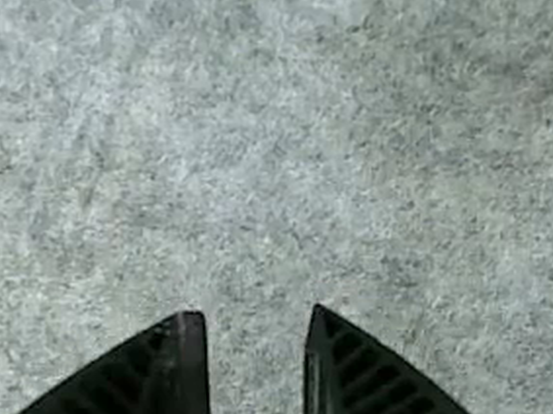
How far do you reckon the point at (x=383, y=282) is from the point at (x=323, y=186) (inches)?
1.1 inches
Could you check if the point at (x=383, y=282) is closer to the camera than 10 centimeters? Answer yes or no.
No
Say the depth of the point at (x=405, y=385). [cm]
11.4 centimeters
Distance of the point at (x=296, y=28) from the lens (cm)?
17.4 centimeters
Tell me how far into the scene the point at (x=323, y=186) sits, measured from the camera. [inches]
7.4 inches
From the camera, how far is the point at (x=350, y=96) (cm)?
18.0 centimeters
